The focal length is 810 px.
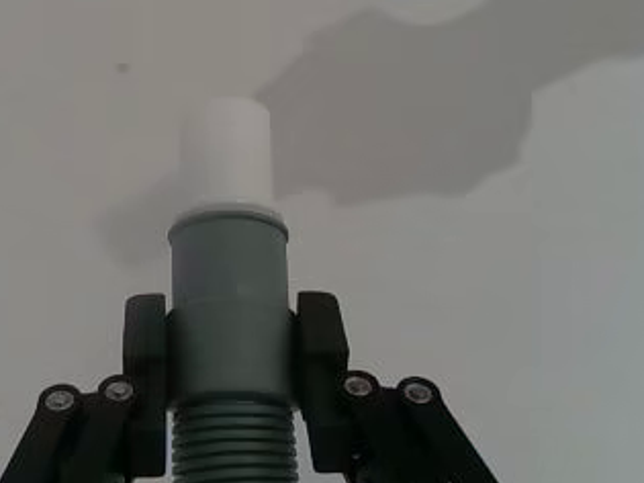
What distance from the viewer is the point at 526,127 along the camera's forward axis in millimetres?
316

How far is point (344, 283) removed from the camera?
0.890 feet

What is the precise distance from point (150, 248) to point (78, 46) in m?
0.107

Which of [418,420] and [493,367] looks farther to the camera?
[493,367]

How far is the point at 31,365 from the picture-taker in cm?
24.5

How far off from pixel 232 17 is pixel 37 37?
8.3 cm

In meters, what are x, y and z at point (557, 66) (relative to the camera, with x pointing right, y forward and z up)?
(0.092, 0.335, 0.070)

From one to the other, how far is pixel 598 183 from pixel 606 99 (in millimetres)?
42

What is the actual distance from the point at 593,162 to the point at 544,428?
0.352 ft

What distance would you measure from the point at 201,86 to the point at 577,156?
14.3 cm

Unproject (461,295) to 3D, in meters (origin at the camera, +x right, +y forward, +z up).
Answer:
(0.044, 0.273, -0.018)

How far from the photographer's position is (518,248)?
0.935ft

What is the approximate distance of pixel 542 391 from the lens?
25.7cm

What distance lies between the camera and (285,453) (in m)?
0.150

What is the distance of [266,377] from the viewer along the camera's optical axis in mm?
151

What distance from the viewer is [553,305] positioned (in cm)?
27.4

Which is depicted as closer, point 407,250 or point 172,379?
point 172,379

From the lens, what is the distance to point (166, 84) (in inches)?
12.41

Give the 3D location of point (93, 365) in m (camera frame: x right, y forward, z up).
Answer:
(-0.072, 0.247, -0.039)

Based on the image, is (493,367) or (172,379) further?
(493,367)

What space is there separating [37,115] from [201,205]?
0.170 metres
